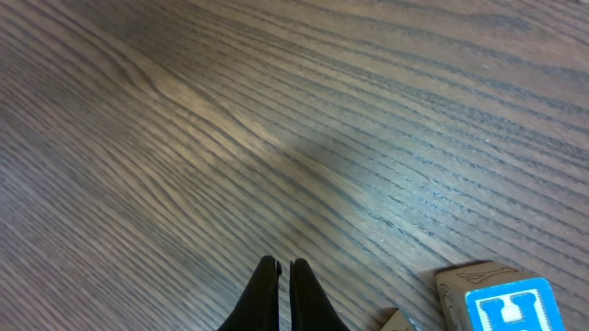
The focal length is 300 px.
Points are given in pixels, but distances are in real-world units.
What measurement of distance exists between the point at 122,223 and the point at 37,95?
0.313 ft

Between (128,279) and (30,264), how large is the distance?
2.24 inches

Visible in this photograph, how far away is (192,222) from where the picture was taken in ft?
0.504

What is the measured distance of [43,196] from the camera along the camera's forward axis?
16.4cm

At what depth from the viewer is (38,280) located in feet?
0.517

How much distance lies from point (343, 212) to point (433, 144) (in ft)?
0.182

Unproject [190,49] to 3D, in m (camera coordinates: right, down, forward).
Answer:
(-0.057, -0.065, 0.168)

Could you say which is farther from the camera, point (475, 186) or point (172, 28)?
point (172, 28)

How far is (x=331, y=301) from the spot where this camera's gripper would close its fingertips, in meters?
0.059

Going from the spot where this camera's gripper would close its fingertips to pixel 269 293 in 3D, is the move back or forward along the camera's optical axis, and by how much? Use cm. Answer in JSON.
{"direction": "back", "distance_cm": 2.5}

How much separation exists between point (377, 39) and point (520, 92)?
7.5 cm

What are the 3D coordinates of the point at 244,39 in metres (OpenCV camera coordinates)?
(-0.026, -0.069, 0.165)

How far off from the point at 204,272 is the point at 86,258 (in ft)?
0.215

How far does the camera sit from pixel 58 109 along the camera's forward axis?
17.1 centimetres

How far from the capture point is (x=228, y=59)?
16.4 cm

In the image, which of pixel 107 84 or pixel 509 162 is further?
pixel 107 84

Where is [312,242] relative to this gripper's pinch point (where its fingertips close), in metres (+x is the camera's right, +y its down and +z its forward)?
(0.010, 0.003, 0.051)

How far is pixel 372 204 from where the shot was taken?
146 mm

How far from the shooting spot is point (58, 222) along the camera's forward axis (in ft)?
0.529

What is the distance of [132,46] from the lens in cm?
17.2

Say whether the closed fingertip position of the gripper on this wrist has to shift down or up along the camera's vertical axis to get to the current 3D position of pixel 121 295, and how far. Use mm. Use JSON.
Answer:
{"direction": "down", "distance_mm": 33}

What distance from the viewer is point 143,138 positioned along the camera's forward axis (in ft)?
0.535

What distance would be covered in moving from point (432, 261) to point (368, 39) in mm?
116

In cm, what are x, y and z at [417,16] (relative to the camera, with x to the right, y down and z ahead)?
(6.6, -7.9, 15.7)
